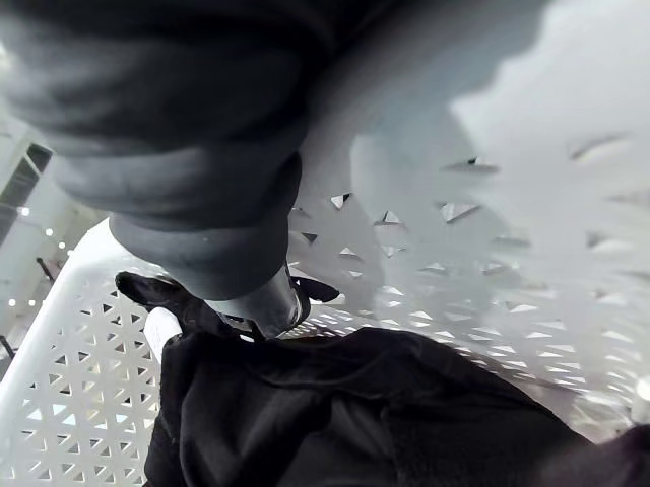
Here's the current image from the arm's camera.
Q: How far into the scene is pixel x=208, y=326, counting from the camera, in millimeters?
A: 170
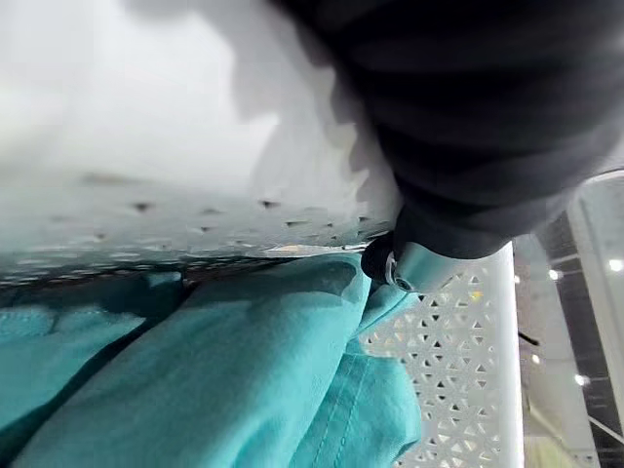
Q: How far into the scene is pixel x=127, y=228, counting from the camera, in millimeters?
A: 67
